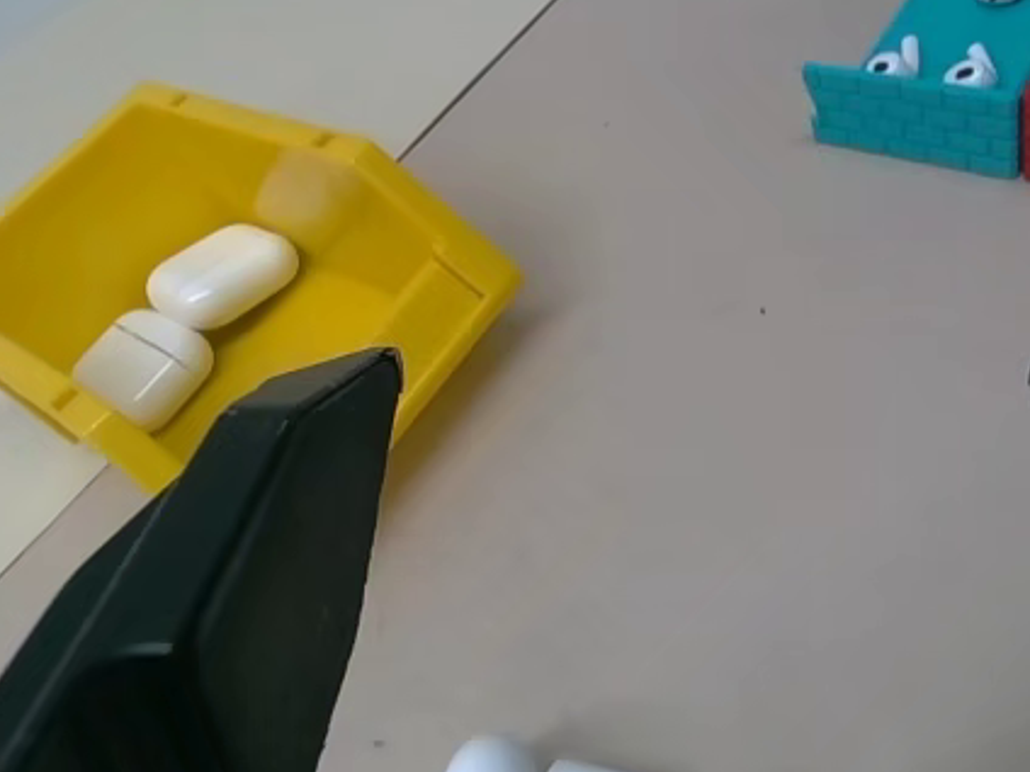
Operator: Would the small glossy white rounded case at (241, 265) sit on the right once the photo is rotated through 180 degrees?
Robot: yes
Operator: I want a half-size crop that includes the small glossy white rounded case at (241, 265). Which half do I discard, right or left?
Robot: right
